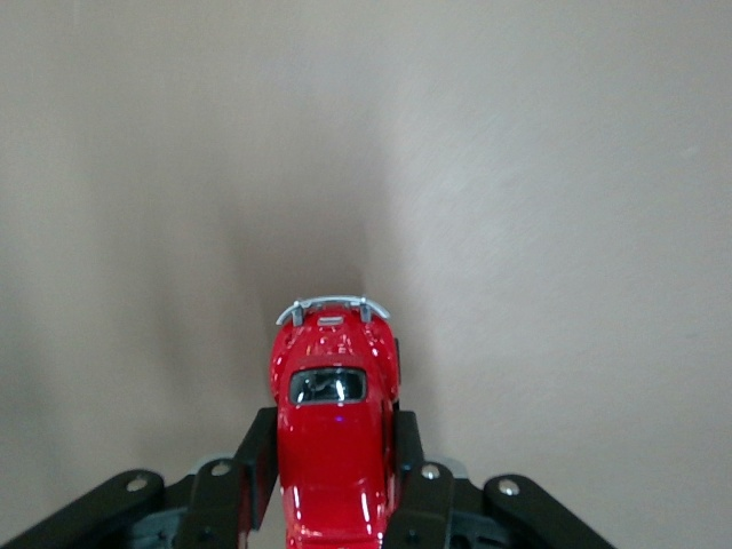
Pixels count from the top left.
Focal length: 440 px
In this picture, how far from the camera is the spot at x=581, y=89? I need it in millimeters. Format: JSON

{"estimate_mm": 185}

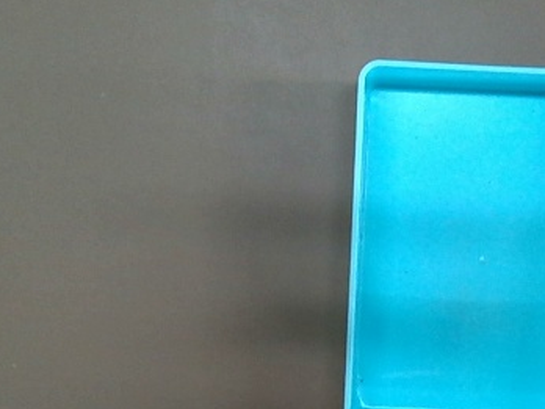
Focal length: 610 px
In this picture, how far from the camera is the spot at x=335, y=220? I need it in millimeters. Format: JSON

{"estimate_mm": 535}

